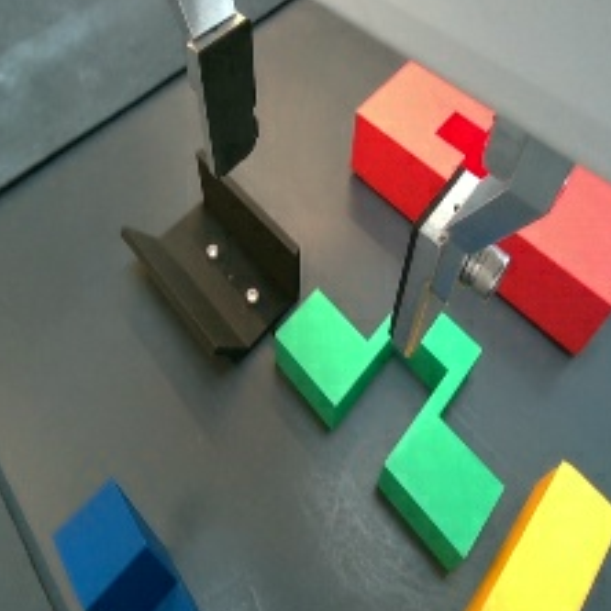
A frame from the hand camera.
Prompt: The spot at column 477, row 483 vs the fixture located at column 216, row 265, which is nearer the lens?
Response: spot at column 477, row 483

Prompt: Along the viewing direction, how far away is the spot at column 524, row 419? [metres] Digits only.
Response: 0.318

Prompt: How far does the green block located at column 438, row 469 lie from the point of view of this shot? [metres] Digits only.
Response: 0.269

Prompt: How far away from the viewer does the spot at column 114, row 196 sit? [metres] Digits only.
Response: 0.407

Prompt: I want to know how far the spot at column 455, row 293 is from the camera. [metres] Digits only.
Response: 0.367

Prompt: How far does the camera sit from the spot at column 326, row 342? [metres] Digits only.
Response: 0.307

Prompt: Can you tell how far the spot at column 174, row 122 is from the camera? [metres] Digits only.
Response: 0.457

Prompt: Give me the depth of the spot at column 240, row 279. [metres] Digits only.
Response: 0.358

